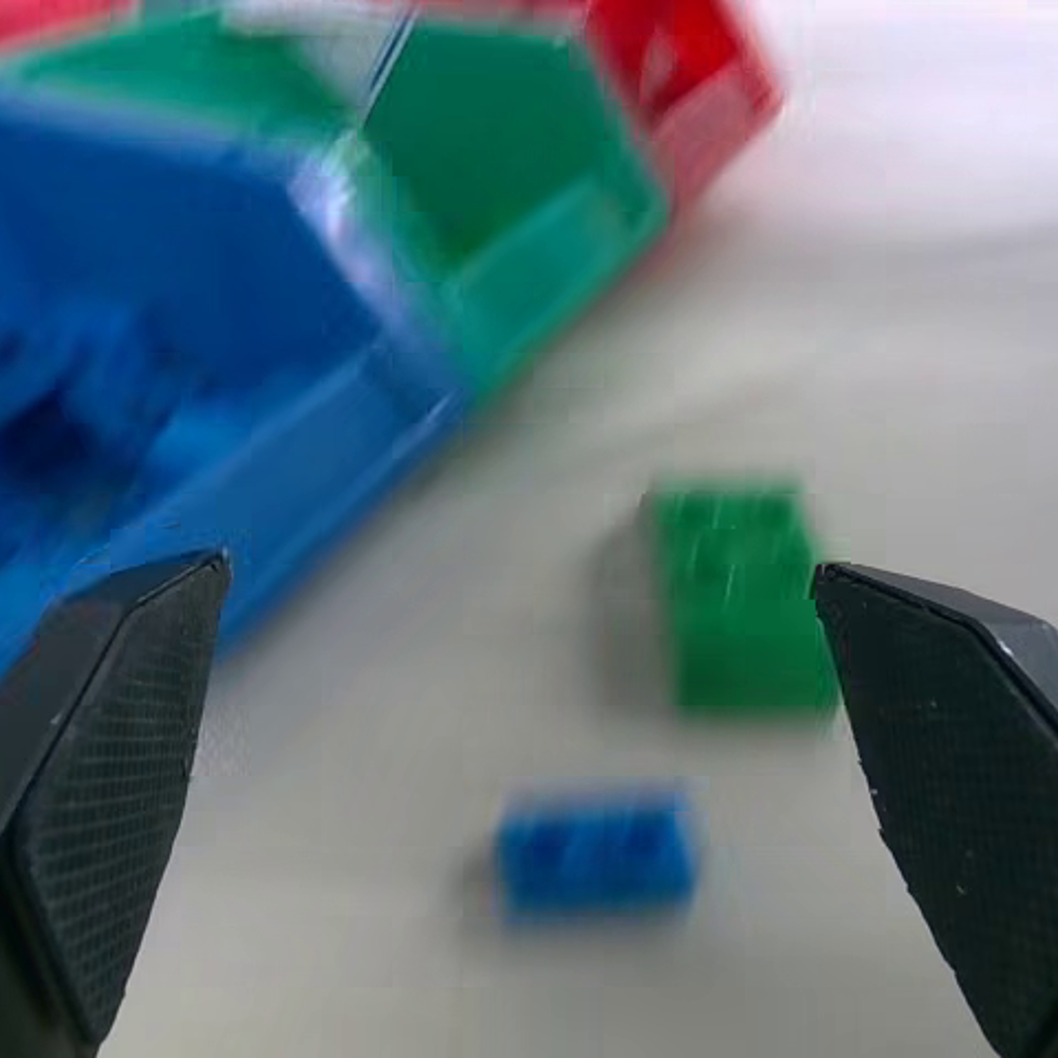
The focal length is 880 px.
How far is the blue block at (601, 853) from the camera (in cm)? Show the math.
Real size ≈ 3.3 cm
Opposite edges: (494, 865), (696, 844)
Apparent size = √((696 − 494)² + (865 − 844)²) = 203 px
Distance from the camera = focal length × real size ÷ apparent size = 880 × 3.3 ÷ 203 = 14.3 cm
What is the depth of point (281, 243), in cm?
19.6
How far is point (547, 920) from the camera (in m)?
0.148
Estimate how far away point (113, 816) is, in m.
0.069
